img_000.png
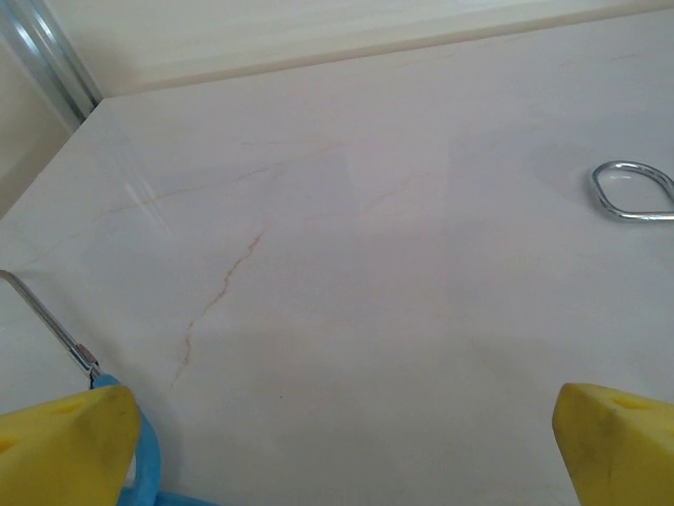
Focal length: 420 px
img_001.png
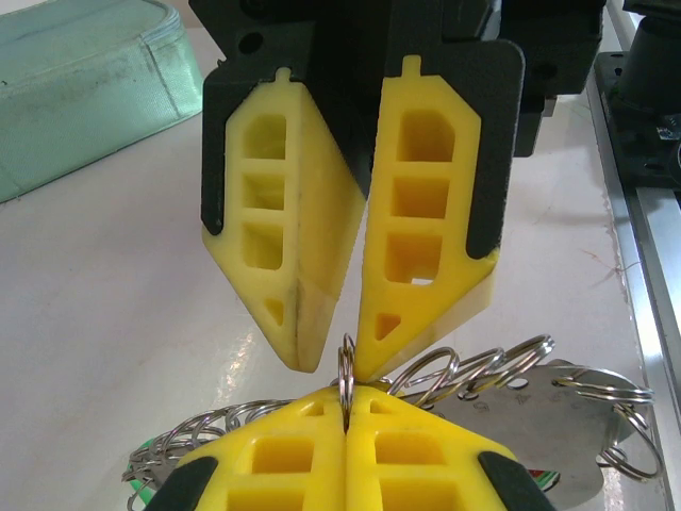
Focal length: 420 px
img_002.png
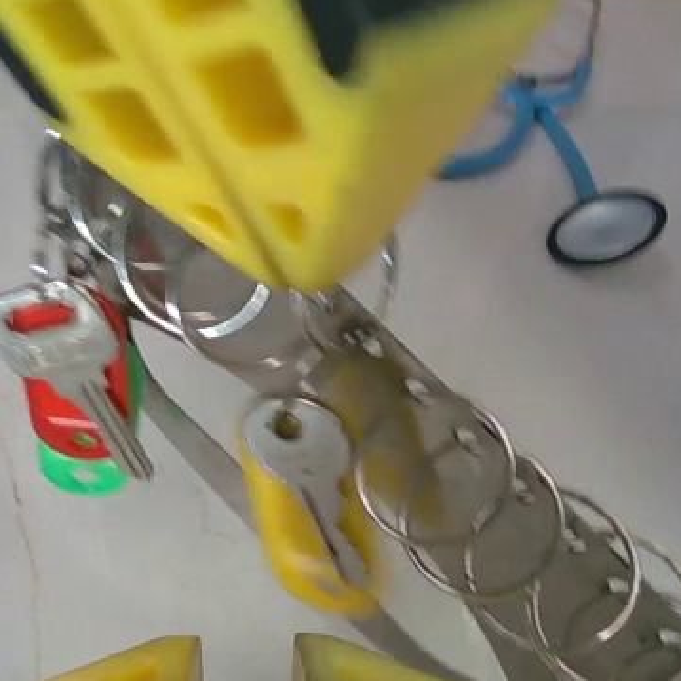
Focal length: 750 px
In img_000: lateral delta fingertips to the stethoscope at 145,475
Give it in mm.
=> 70 mm to the left, approximately.
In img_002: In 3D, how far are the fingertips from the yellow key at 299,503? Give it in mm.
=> Something like 29 mm.
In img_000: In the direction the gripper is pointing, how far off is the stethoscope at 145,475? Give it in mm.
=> The stethoscope at 145,475 is 27 mm ahead.
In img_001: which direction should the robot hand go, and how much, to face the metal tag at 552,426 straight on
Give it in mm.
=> Move 57 mm to the right and 21 mm down to align with the metal tag at 552,426.
